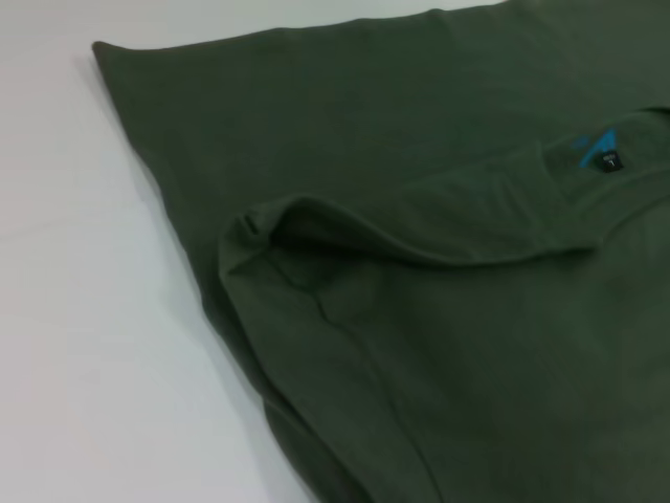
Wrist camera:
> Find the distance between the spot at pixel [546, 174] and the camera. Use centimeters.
39 centimeters, roughly.
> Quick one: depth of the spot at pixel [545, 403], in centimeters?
Looks like 27 centimeters.
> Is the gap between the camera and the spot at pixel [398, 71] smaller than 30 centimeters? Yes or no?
No.
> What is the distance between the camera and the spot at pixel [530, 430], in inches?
Somewhere near 10 inches.
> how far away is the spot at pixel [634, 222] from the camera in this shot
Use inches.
Close to 14 inches.
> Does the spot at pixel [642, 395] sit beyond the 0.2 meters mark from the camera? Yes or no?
Yes.
